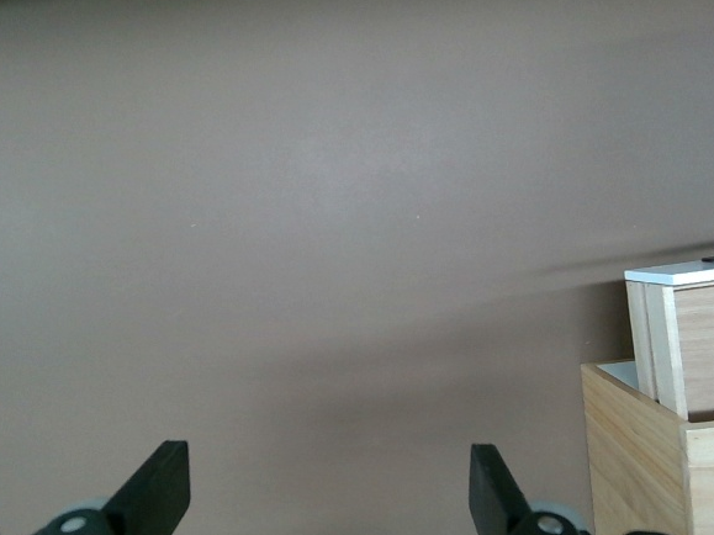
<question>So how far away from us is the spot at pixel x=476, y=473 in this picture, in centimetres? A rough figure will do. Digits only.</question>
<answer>14</answer>
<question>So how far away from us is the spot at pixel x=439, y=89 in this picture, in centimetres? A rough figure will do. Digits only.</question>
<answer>56</answer>
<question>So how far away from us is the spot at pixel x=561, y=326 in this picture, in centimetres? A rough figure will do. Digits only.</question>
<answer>57</answer>
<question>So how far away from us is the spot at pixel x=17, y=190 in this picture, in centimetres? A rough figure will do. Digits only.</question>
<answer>59</answer>
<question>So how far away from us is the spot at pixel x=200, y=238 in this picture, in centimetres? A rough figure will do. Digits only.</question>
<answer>58</answer>
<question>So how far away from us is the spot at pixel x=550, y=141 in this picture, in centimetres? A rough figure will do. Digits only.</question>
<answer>56</answer>
